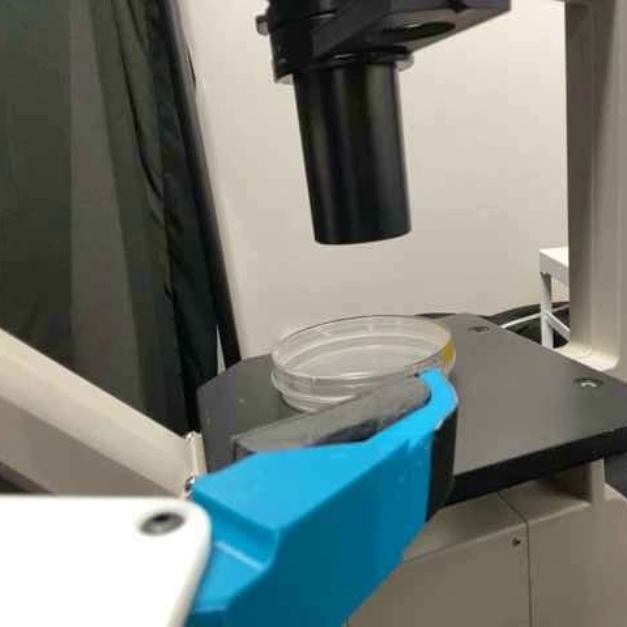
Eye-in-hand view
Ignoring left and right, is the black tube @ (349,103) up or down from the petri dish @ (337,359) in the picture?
up
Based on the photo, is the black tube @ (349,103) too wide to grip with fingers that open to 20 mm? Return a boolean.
True
